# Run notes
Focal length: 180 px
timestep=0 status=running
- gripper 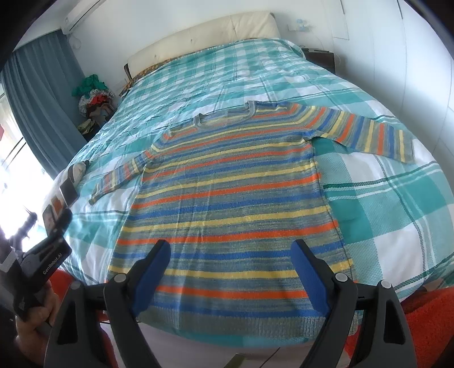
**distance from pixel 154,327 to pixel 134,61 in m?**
Roughly 2.253m.

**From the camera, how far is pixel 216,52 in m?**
Roughly 1.154m.

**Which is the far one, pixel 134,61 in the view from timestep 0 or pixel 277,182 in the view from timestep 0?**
Pixel 134,61 in the view from timestep 0.

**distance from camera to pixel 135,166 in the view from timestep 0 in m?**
Roughly 0.439m.

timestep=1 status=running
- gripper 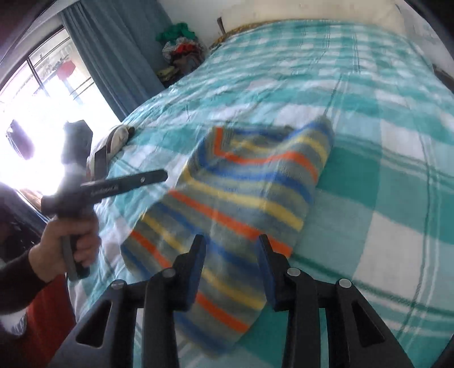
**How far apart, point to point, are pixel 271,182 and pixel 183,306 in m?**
Roughly 0.123m.

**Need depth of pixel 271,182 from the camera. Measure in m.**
Roughly 0.153m.

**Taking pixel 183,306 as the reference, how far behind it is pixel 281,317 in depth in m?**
Roughly 0.048m.

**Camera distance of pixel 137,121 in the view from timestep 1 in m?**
Roughly 0.734m.

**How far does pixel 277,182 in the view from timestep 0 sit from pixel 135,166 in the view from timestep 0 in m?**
Roughly 0.385m.

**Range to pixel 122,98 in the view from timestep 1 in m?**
Roughly 1.409m.

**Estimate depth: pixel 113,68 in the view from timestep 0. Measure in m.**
Roughly 1.405m.

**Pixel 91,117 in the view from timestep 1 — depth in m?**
Roughly 1.389m.

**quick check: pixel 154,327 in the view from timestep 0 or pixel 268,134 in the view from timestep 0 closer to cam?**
Pixel 154,327 in the view from timestep 0.

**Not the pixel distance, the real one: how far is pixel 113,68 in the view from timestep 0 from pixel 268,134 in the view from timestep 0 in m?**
Roughly 2.405m.

